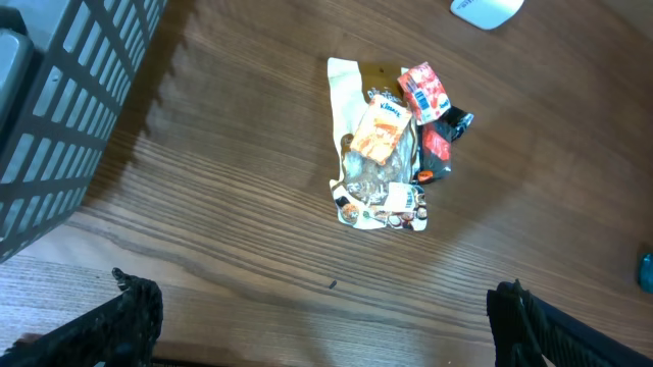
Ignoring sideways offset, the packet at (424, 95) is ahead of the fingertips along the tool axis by 0.368 m.
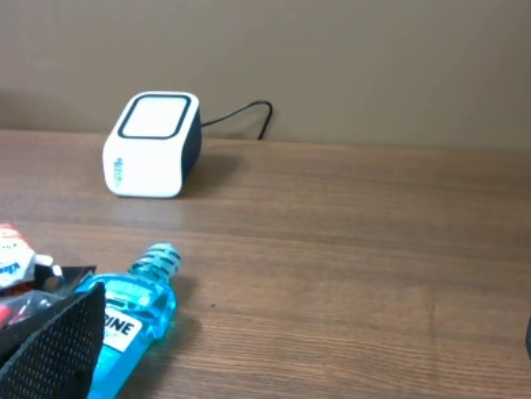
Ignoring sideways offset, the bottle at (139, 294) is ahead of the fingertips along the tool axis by 0.163 m.
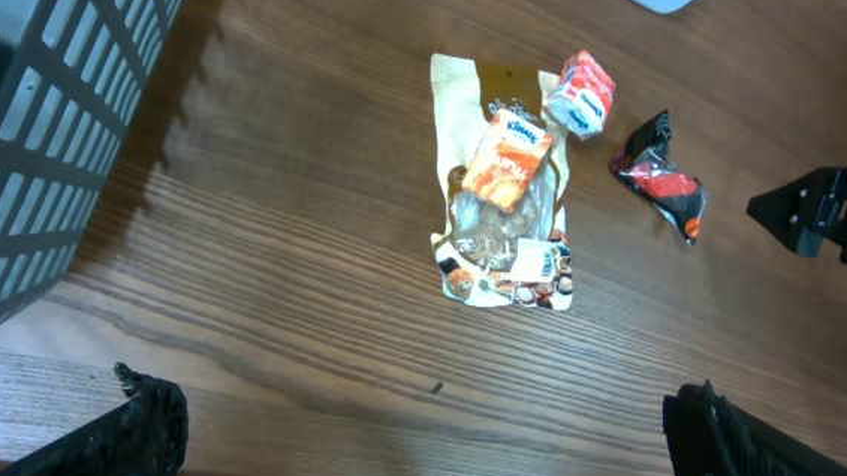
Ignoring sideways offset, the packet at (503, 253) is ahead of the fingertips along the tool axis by 0.314 m.
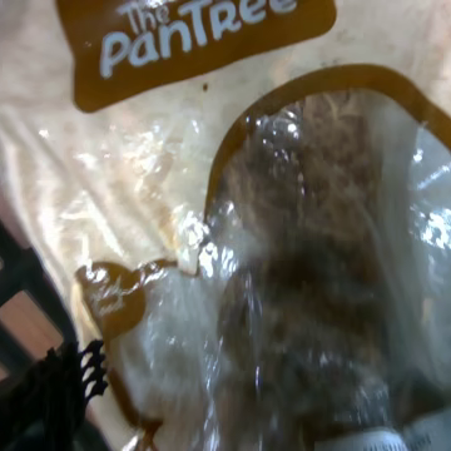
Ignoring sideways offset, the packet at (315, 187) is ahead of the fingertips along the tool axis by 0.031 m.
